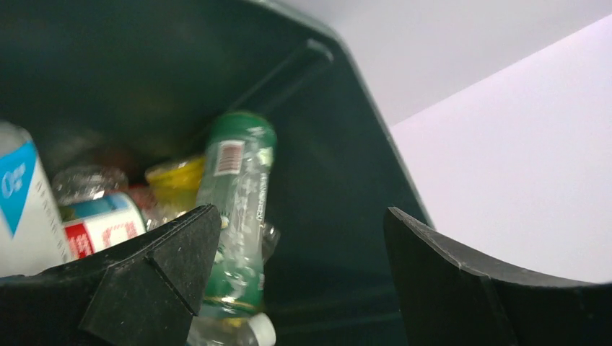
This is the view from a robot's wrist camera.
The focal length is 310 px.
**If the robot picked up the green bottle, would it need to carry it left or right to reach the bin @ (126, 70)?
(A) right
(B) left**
B

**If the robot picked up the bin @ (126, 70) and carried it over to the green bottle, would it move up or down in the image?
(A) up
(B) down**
B

